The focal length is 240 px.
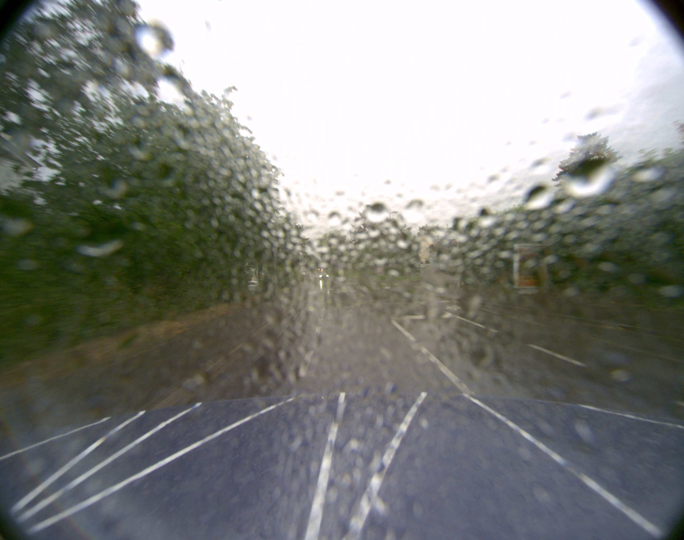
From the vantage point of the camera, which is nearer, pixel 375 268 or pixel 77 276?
pixel 77 276

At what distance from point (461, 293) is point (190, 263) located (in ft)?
39.9

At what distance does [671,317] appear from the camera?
585 centimetres

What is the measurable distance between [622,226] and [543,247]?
9.33 feet

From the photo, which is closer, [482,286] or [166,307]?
[166,307]

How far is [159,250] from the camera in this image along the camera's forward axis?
5.63 m

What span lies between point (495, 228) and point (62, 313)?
50.5 feet

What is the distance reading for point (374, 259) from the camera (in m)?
41.0

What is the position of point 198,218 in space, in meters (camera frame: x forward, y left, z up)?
(8.43, 5.09, 1.91)

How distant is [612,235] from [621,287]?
5.38 feet

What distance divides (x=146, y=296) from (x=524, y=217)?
14.1 metres

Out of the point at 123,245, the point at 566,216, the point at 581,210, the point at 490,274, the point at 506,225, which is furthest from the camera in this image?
the point at 490,274

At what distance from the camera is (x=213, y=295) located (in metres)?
8.68

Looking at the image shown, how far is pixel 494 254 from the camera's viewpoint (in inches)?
503

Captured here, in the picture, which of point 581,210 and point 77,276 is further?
point 581,210

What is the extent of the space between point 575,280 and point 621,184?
141 inches

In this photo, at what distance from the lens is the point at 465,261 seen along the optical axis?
1559 cm

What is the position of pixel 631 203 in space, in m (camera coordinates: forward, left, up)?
(6.94, -8.34, 1.98)

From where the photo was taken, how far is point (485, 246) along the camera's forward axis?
13.2m

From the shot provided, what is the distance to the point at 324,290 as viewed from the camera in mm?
19813

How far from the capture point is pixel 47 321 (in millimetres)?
3672

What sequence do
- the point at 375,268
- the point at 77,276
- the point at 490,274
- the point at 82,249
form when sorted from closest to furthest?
the point at 82,249
the point at 77,276
the point at 490,274
the point at 375,268

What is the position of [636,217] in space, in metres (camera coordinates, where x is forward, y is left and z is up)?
(6.87, -8.37, 1.56)
